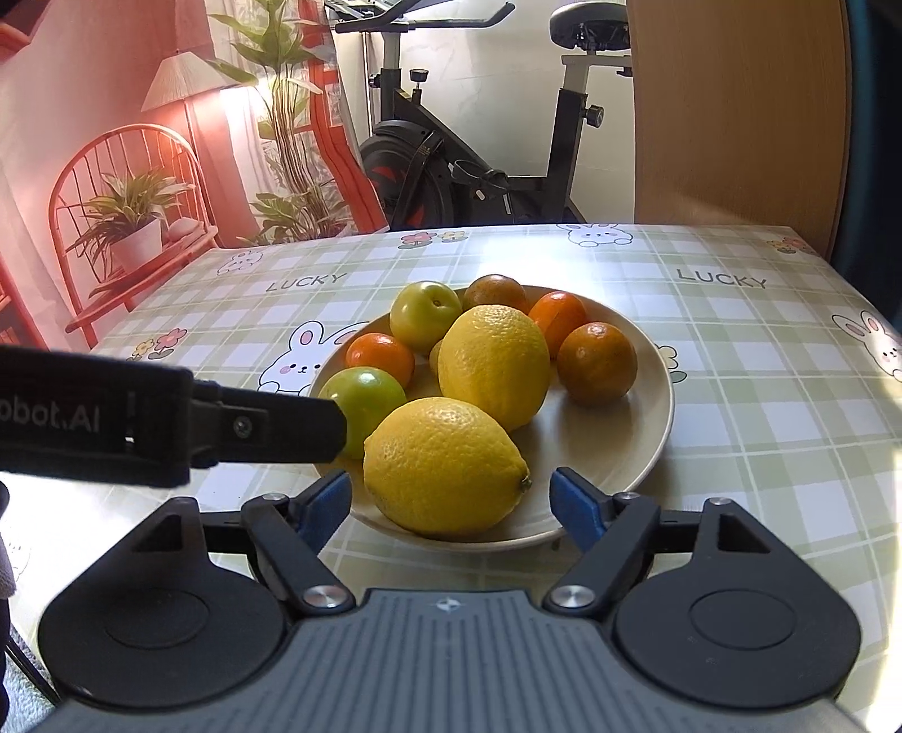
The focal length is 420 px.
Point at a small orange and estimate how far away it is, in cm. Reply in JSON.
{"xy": [383, 352], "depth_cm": 22.8}
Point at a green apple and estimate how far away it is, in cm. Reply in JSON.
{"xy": [424, 309], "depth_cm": 23.9}
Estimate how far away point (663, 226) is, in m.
0.408
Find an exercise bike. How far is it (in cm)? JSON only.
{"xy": [427, 176], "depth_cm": 110.1}
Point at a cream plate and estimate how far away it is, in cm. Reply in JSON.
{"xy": [615, 444], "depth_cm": 18.8}
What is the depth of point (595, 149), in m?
1.090
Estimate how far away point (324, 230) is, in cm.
110.0
